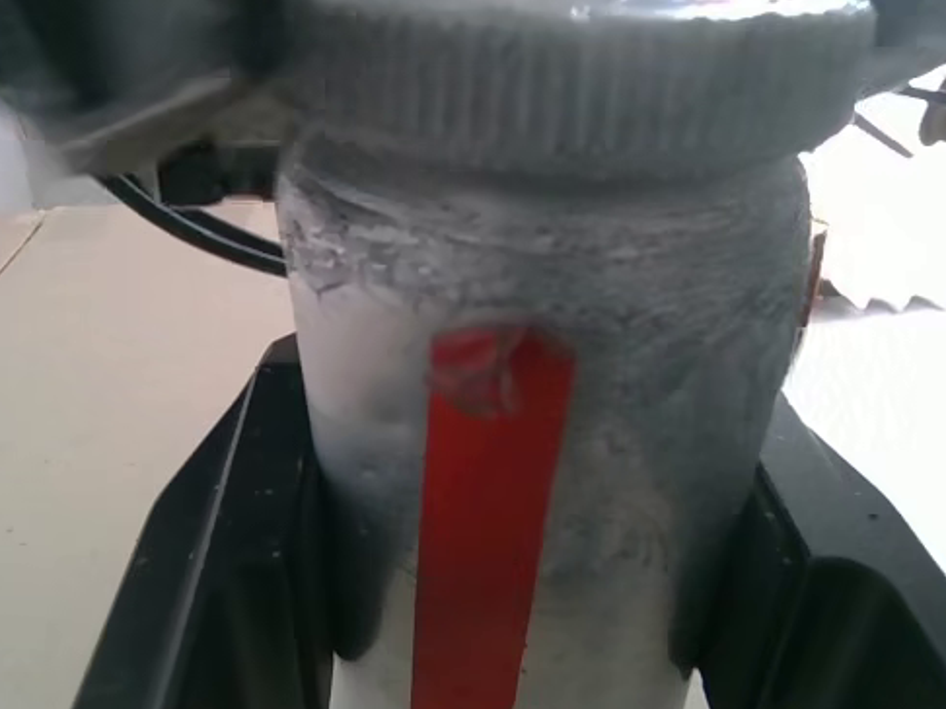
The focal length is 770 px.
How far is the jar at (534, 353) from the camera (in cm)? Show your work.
True size ≈ 3.9 cm
Endpoints: (298, 328), (782, 380)
Size in pixels = sqrt((782 - 298)^2 + (380 - 328)^2) = 487 px
Depth = focal length * true size / size in pixels = 770 * 3.9 / 487 = 6.2 cm
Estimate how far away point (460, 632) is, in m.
0.06
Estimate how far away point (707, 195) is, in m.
0.06
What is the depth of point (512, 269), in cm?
5.5
